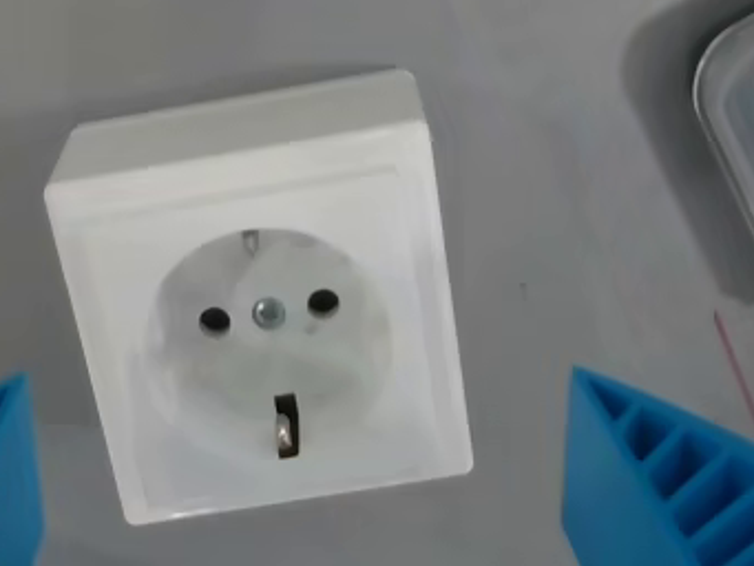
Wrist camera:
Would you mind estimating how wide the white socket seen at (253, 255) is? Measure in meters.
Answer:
0.060 m
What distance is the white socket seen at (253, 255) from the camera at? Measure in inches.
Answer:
8.9 in
